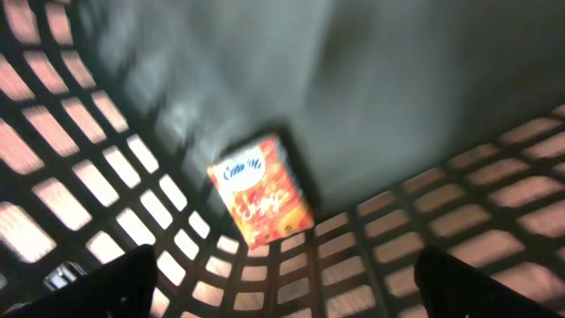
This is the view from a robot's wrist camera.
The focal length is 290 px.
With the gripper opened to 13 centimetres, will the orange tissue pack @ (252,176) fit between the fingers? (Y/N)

Y

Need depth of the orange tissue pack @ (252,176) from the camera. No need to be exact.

roughly 20 centimetres

